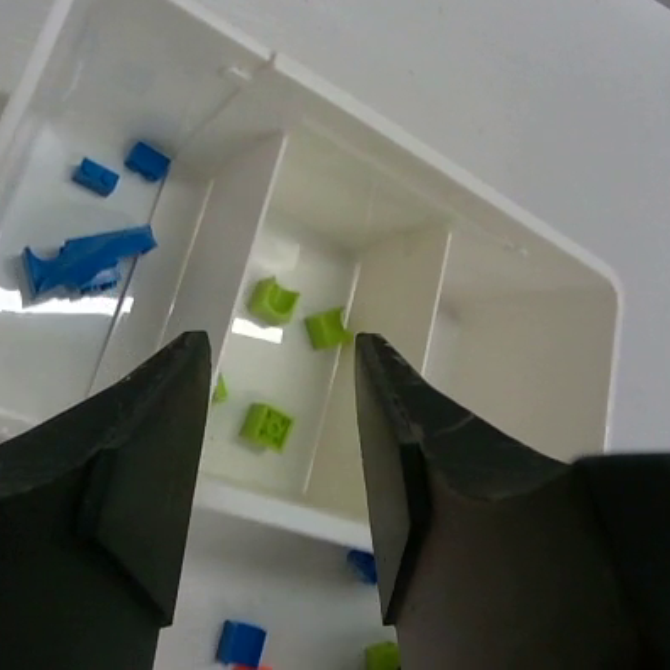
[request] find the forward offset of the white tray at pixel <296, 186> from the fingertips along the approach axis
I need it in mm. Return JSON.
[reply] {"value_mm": 127}
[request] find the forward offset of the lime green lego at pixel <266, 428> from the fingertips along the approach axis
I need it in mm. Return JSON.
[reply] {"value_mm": 45}
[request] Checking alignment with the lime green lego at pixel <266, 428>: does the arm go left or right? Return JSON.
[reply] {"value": "left"}
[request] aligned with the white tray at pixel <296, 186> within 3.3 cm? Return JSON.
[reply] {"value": false}
